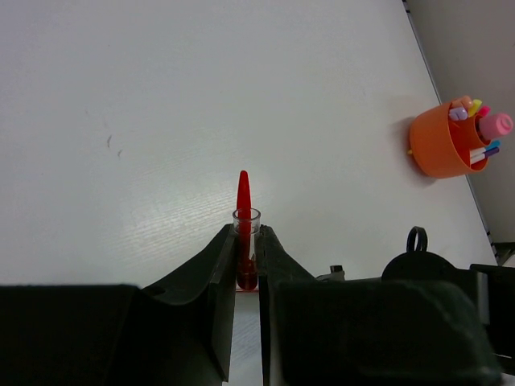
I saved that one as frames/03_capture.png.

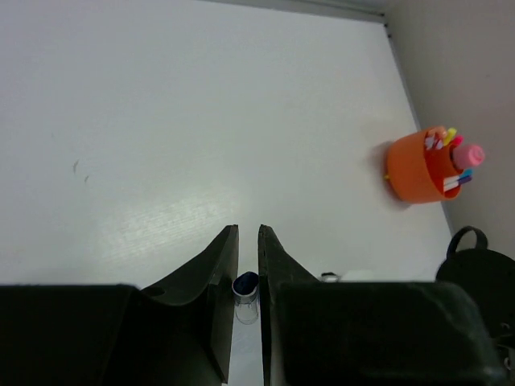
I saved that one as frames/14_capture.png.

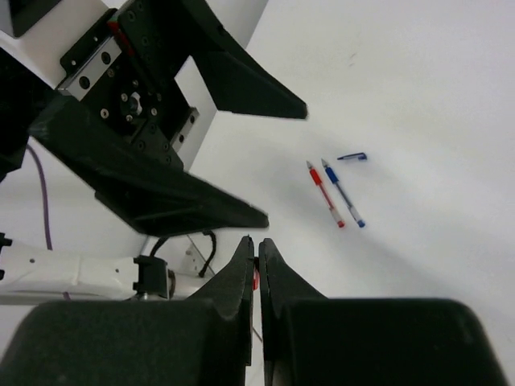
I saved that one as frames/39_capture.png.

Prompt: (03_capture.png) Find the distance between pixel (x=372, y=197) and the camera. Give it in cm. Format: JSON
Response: {"value_cm": 56.6}

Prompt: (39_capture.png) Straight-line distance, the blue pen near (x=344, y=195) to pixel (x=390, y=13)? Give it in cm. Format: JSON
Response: {"value_cm": 29.5}

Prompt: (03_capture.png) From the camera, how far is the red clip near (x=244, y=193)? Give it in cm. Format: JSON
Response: {"value_cm": 14.5}

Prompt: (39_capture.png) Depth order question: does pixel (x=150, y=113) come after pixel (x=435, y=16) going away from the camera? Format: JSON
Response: {"value": false}

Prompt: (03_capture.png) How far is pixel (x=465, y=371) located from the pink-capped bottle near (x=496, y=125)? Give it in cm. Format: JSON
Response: {"value_cm": 66.7}

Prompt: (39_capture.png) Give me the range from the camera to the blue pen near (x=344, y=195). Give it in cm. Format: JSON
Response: {"value_cm": 46.8}

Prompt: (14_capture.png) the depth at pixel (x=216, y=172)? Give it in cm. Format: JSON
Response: {"value_cm": 43.4}

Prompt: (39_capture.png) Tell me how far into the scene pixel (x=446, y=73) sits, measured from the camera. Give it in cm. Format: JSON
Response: {"value_cm": 40.2}

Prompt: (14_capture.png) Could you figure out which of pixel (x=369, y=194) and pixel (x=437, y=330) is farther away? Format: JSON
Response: {"value": "pixel (x=369, y=194)"}

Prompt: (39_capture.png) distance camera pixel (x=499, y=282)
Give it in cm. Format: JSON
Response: {"value_cm": 31.3}

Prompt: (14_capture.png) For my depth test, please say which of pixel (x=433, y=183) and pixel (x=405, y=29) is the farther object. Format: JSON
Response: {"value": "pixel (x=405, y=29)"}

